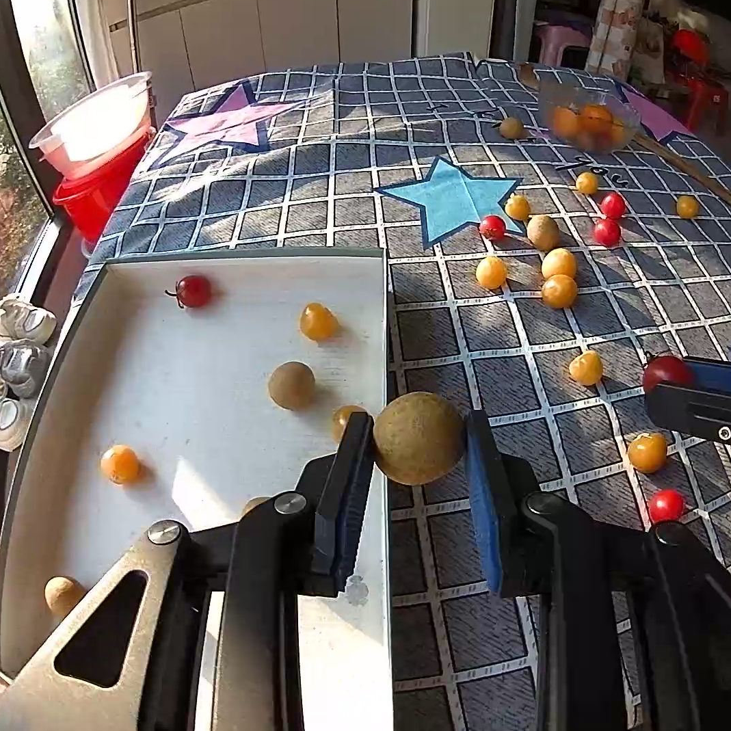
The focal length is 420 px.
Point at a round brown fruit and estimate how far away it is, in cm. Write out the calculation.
Position in the image: (420, 429)
Edges: (415, 391), (421, 484)
Span in the image = √((421 - 415)² + (484 - 391)²) = 93 px
True span ≈ 2.5 cm
Depth = focal length · true span / span in the image = 420 · 2.5 / 93 = 11.3 cm
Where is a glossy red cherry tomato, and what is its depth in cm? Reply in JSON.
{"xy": [667, 367], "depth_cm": 14.6}
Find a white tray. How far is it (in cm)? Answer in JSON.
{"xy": [146, 373], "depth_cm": 22.5}
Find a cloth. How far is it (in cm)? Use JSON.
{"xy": [705, 287], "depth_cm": 29.7}
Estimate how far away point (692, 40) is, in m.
1.653
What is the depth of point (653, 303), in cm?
28.0
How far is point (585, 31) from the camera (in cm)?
139.7
